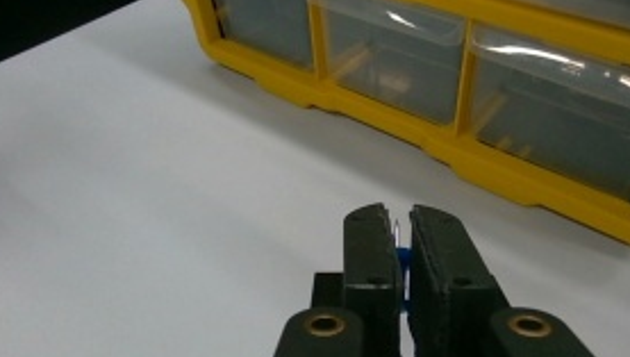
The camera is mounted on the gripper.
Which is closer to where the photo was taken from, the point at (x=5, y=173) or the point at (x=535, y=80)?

point at (x=535, y=80)

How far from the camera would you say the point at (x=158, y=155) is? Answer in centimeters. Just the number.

38

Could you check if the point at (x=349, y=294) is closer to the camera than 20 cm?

Yes.

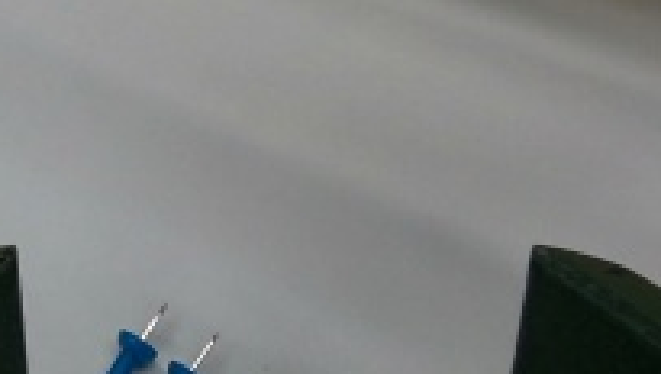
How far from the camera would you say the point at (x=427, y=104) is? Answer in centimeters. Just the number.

19

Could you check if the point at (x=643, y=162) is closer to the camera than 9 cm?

No.

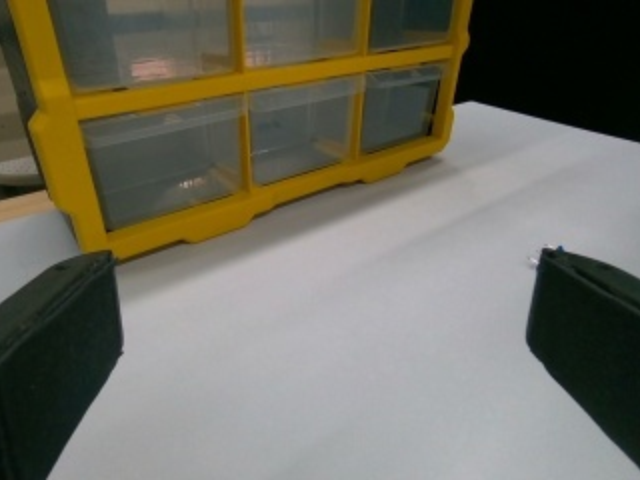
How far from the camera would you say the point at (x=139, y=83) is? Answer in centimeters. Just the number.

27

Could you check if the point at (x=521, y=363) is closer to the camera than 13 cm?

No.

